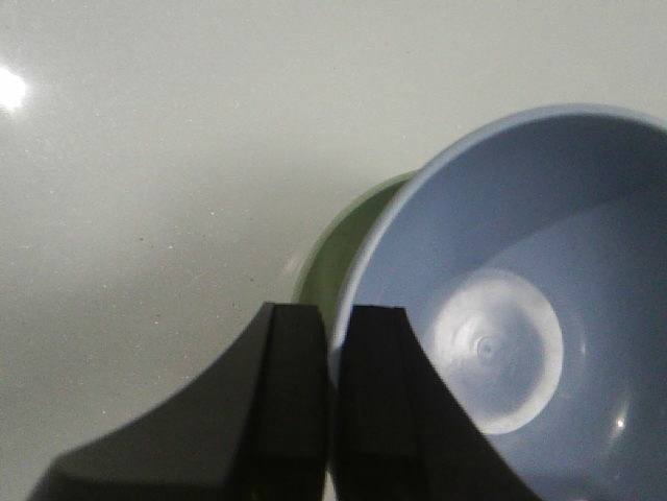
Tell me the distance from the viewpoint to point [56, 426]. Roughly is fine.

22 centimeters

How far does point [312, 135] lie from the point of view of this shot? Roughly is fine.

26 centimeters

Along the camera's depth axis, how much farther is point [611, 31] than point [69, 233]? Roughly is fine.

6 centimeters

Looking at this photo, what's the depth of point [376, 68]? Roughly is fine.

27 centimeters

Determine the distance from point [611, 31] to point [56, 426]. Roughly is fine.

35 centimeters

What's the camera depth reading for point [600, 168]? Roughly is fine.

15 centimeters

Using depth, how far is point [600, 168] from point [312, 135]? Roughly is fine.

14 centimeters

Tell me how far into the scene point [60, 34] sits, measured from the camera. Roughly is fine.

25 centimeters

